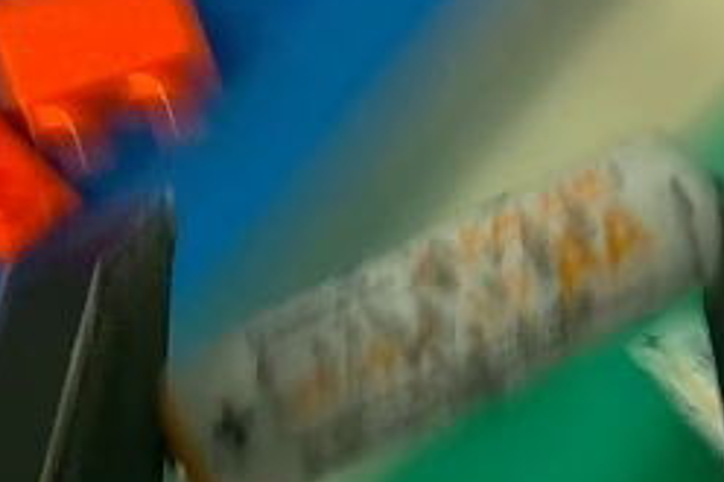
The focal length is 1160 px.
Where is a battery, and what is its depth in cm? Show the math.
Location: (445, 293)
Edges: (179, 455), (713, 192)
Apparent size = √((713 - 179)² + (455 - 192)²) = 595 px
Actual size ≈ 4.8 cm
Distance = focal length · actual size / apparent size = 1160 · 4.8 / 595 = 9.4 cm
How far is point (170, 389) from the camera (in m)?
0.091
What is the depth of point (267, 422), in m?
0.090
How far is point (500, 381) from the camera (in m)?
0.093
